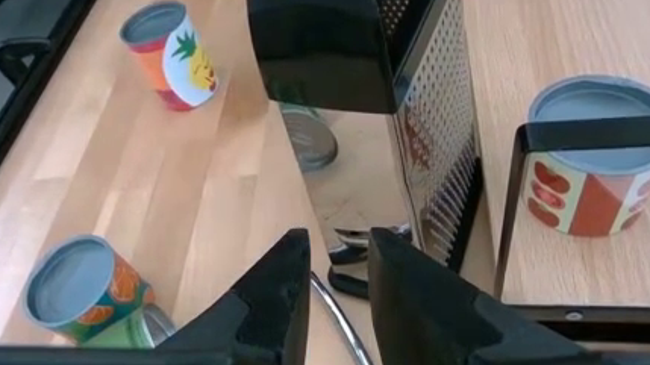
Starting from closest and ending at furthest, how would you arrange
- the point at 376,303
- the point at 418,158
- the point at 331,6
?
the point at 376,303 < the point at 331,6 < the point at 418,158

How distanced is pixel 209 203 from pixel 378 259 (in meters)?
0.322

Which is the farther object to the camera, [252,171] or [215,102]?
[215,102]

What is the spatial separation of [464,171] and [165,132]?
11.26 inches

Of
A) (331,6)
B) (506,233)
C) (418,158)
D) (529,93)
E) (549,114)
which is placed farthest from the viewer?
(529,93)

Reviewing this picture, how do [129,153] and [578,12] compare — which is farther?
[129,153]

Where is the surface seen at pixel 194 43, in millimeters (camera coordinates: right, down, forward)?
(-122, -130, 444)

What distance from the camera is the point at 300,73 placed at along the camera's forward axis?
0.177 metres

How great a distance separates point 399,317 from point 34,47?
638 mm

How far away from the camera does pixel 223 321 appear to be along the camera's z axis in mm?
65

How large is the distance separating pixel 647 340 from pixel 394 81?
215 mm

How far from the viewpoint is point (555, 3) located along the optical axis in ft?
1.277

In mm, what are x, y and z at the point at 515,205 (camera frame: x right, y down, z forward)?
(68, 8, 182)

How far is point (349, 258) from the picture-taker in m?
0.291

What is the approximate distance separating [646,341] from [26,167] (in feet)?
1.722

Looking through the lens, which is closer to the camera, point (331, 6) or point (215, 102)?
point (331, 6)

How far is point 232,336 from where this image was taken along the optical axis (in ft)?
0.199

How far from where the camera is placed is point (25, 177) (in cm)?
46.6

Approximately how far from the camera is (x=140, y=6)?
622mm

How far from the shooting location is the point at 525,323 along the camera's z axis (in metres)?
0.067

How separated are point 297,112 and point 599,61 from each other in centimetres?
25.3

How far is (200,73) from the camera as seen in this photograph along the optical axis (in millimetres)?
462

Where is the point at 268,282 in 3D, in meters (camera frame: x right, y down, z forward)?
(-0.009, 0.016, 0.077)
